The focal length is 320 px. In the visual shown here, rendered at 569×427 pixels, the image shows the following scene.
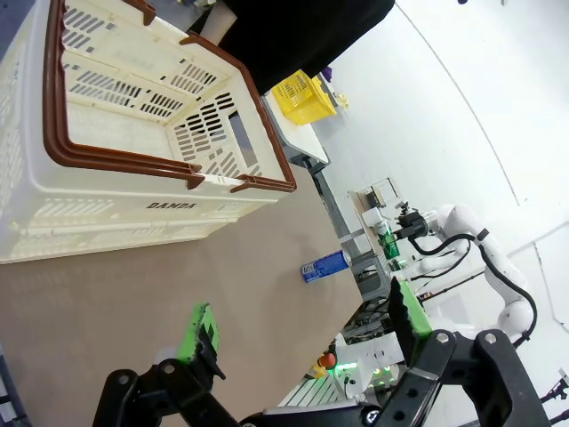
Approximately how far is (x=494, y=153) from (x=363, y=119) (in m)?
2.007

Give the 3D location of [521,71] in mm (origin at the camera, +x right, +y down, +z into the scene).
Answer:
(3416, -2131, 3408)

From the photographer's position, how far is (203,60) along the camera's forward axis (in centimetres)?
45.9

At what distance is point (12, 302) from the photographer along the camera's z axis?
0.781 ft

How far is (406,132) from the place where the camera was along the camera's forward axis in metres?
4.303

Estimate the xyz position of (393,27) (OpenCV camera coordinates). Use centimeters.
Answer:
(166.8, -295.6, 416.6)

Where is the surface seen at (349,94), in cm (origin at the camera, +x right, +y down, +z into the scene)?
(98.2, -188.5, 458.3)

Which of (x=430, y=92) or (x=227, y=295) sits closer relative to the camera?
(x=227, y=295)

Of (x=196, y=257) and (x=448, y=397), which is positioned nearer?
(x=196, y=257)

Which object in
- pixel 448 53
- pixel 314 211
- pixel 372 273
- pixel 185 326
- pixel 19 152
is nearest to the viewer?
pixel 19 152

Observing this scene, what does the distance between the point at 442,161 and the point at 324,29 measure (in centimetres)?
397.5

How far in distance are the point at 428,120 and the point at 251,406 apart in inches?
179.60

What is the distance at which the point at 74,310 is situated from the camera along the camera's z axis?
0.999ft

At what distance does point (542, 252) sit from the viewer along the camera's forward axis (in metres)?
3.505

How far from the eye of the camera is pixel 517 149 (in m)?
3.610

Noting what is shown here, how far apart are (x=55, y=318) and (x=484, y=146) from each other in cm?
480.6

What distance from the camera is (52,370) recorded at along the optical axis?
0.247 m

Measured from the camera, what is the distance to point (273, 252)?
77.8 centimetres

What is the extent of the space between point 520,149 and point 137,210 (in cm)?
485.8

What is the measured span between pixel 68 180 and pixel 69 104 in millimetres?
317

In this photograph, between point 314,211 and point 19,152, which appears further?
point 314,211

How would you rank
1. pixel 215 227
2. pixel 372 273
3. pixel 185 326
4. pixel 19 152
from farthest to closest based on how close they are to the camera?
pixel 372 273, pixel 215 227, pixel 185 326, pixel 19 152

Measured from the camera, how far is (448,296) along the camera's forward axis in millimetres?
3102
